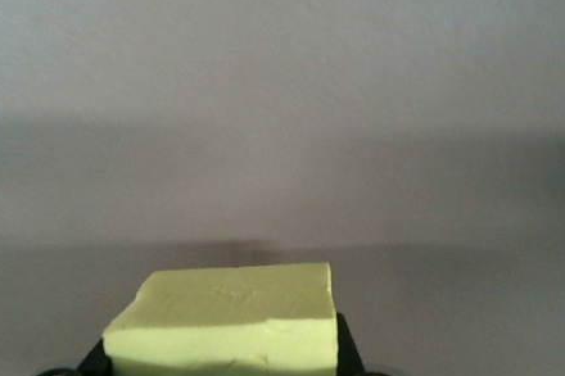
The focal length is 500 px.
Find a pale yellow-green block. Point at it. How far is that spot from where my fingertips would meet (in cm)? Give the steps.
Where the fingertips would meet: at (232, 351), depth ≈ 16.4 cm
Pale yellow-green block: at (224, 353), depth ≈ 11.7 cm
Forward = object depth − fingertip depth = 11.7 − 16.4 = -4.7 cm
Right of the fingertips ≈ 0.1 cm
Down from the fingertips ≈ -1.7 cm
Total distance = √(forward² + right² + down²) = √((-4.7)² + 0.1² + (-1.7)²) = 5.0 cm
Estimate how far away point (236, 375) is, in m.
0.117
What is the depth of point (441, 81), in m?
0.216
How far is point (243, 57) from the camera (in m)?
0.214
